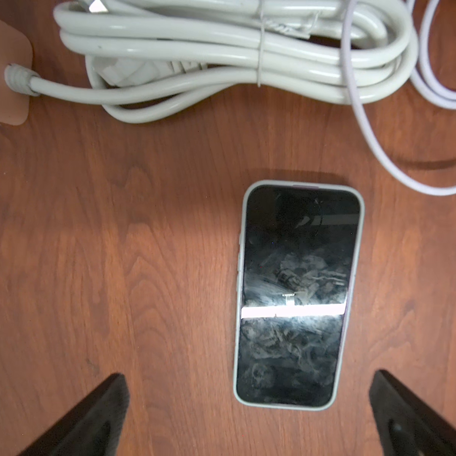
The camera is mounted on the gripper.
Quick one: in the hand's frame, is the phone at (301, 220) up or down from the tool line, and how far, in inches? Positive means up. 0.9
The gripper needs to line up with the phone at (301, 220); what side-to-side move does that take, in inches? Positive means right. 1.2
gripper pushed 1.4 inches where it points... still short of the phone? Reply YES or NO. YES
